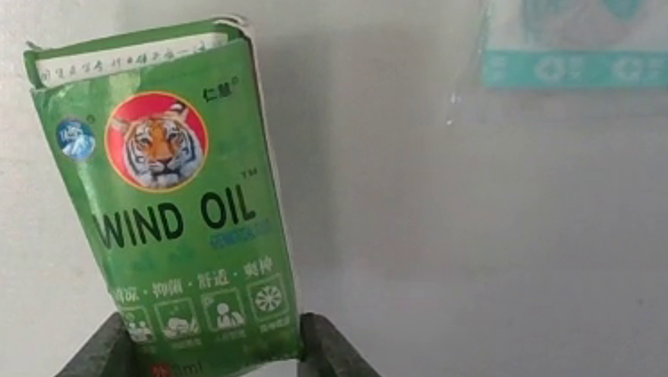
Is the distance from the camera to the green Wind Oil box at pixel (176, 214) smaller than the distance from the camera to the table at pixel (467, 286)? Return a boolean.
true
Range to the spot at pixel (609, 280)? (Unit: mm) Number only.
170
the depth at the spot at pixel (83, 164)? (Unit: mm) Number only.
111
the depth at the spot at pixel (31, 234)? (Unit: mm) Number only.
152
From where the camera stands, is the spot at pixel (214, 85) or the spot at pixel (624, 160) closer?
spot at pixel (214, 85)
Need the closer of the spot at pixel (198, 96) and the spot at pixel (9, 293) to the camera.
spot at pixel (198, 96)
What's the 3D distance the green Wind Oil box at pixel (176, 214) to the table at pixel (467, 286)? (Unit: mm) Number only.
75
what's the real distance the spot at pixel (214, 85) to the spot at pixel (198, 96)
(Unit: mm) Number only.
3
